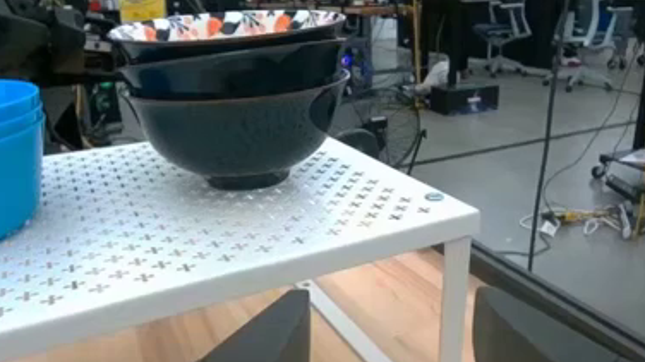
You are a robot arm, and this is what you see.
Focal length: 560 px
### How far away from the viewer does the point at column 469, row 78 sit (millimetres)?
4161 millimetres

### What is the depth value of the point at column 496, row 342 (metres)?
0.090 metres

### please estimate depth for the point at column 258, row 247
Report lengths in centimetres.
23.6 centimetres

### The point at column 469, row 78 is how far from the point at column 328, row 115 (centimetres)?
408.6 centimetres

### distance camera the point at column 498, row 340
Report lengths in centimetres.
9.0 centimetres

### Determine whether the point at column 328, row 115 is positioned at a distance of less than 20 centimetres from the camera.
no

